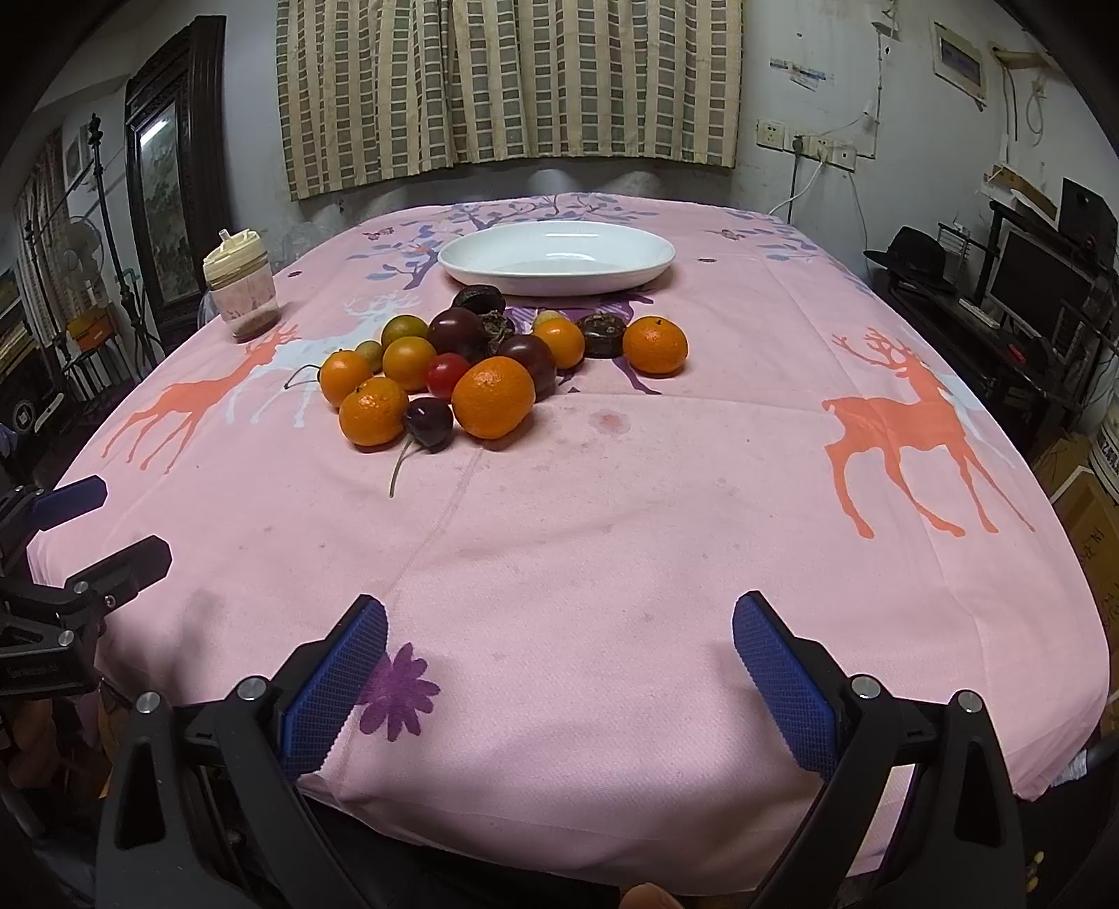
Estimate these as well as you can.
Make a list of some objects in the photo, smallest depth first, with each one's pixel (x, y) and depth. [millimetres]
dark purple plum: [532, 353], 244 mm
red cherry tomato: [445, 370], 251 mm
dark purple plum: [459, 330], 274 mm
plastic cup with lid: [238, 274], 334 mm
white oval plate: [552, 258], 466 mm

